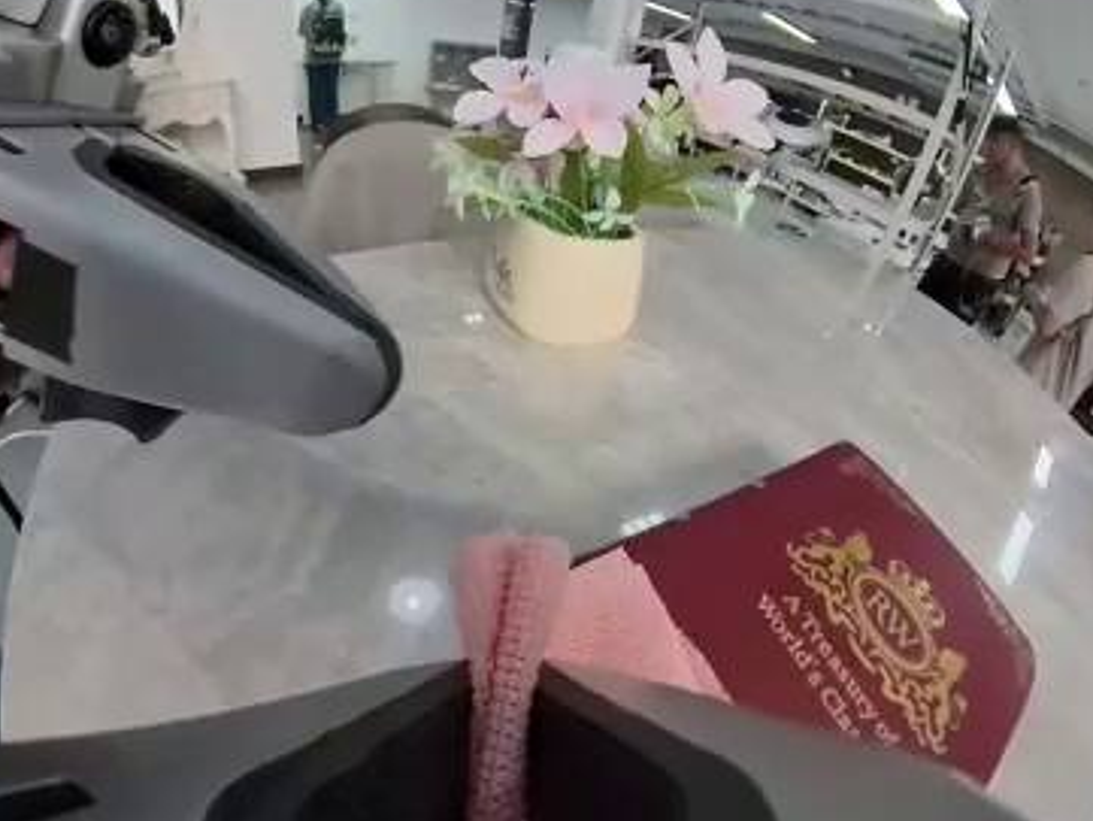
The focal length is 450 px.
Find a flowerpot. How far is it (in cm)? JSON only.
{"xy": [567, 292], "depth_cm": 29.7}
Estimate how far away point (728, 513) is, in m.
0.171
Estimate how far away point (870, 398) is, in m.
0.340
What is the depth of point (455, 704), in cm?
8.5
